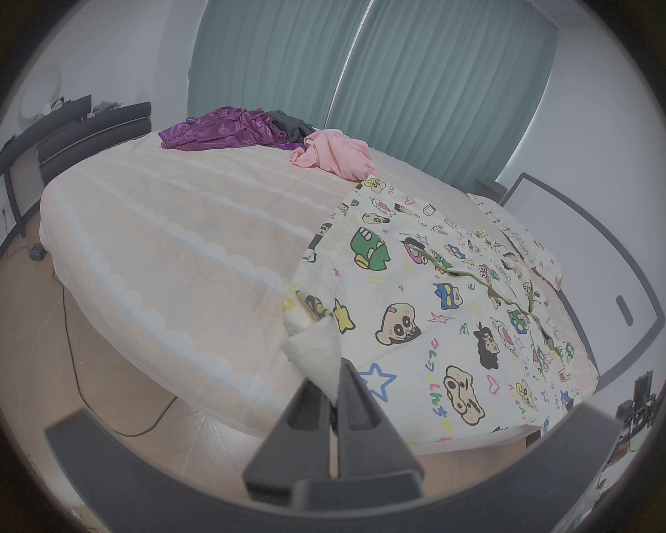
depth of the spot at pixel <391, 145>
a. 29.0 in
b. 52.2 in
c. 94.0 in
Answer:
b.
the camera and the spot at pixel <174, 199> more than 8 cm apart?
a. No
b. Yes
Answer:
b.
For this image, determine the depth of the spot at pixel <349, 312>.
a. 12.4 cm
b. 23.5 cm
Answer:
a.
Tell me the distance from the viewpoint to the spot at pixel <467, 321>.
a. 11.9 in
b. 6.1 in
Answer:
b.
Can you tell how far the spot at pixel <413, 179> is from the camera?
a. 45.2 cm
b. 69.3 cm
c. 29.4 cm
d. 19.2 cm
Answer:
b.
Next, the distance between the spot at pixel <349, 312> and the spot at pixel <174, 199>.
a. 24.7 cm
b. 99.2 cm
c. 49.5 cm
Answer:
a.
